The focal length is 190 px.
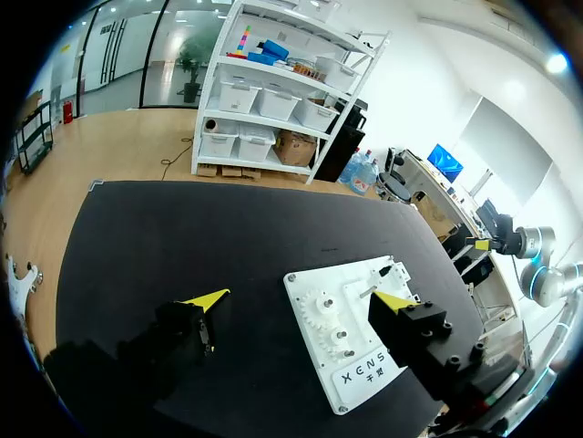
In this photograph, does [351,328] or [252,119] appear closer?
[351,328]

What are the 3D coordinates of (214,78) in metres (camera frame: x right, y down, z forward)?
(-0.635, -1.066, 1.019)

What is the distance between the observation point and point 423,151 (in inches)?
99.60

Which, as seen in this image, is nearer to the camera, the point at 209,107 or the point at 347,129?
the point at 209,107

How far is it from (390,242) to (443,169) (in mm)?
2898

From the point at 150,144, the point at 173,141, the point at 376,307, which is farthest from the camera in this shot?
the point at 173,141

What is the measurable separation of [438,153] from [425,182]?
2.210ft

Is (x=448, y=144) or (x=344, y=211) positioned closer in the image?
(x=344, y=211)

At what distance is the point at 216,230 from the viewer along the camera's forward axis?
12.01 inches

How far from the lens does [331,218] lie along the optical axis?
1.535 ft

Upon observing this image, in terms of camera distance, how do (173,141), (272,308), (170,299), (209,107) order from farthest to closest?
(173,141), (209,107), (272,308), (170,299)

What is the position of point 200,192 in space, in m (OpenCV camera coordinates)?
(-0.198, -0.061, 0.343)

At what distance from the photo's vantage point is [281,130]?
157.7 cm

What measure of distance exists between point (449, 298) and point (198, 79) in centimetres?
284.9

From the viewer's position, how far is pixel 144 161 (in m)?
1.111

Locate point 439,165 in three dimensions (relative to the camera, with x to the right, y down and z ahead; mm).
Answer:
(2253, -926, 2405)

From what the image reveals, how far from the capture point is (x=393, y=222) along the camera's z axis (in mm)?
618

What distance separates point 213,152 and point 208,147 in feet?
0.213

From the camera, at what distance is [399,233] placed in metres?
0.587

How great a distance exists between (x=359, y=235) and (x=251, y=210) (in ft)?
0.886

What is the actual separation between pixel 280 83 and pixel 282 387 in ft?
6.028

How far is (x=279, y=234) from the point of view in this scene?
36.2 cm

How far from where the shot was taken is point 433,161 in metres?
2.487
